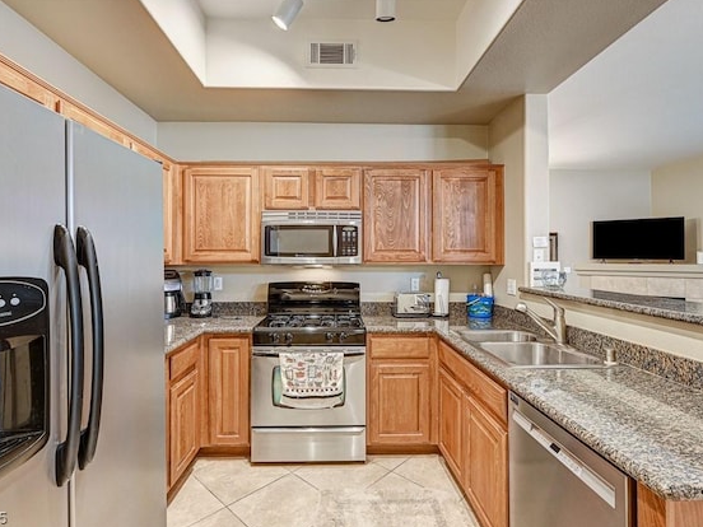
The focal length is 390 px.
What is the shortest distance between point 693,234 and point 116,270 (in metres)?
8.43

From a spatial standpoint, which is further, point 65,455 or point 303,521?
point 303,521

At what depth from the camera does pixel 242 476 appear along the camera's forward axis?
2557 millimetres

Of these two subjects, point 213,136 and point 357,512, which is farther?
point 213,136

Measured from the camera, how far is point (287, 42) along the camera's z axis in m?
2.58

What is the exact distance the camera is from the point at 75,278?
0.93 metres

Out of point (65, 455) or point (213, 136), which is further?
point (213, 136)

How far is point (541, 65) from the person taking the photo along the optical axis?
2.34 m

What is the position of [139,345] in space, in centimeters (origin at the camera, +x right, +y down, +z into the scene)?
(-71, 27, 130)

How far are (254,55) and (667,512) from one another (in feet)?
9.47

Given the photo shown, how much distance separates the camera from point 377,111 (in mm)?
3042

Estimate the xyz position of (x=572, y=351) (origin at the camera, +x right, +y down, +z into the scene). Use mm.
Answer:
(1143, 458, 2061)

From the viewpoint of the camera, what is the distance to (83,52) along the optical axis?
82.4 inches

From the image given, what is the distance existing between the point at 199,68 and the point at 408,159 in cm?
175

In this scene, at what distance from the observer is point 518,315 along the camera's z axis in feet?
9.36

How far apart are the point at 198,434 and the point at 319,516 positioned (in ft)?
3.37

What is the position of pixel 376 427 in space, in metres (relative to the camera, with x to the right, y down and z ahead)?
(0.17, 1.15, 2.77)

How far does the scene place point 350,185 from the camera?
10.1 ft

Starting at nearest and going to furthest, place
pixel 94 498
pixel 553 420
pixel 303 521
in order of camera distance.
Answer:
pixel 94 498 < pixel 553 420 < pixel 303 521

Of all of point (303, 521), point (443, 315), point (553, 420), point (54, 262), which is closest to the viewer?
point (54, 262)

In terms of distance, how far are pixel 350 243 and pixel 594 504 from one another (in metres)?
2.18

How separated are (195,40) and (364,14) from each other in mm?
1089

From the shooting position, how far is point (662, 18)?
2.44m
